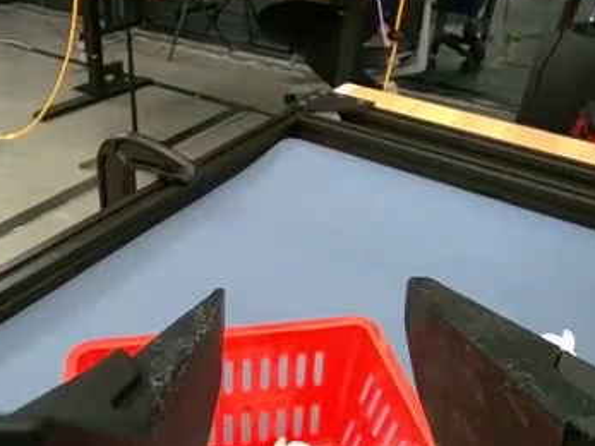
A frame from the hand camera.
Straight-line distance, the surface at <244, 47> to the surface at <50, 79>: 124.3 cm.
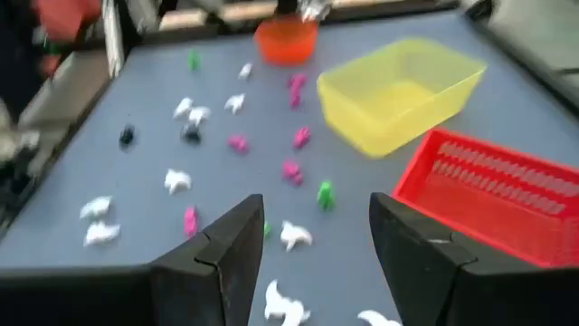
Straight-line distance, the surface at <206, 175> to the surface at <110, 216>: 12.2 cm.
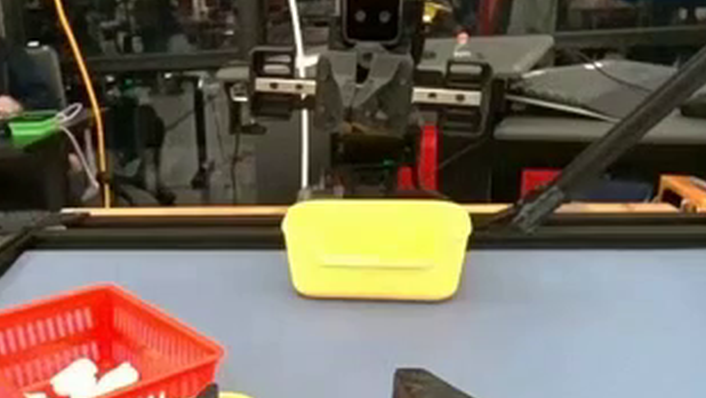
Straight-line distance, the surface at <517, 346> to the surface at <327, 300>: 15.8 cm.
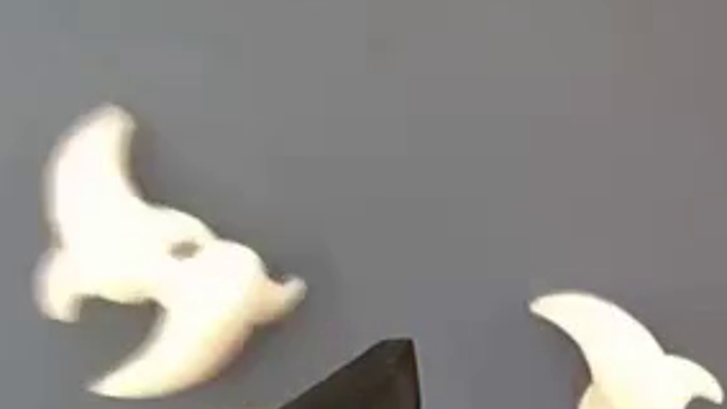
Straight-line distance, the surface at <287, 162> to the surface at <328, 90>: 1.4 cm.
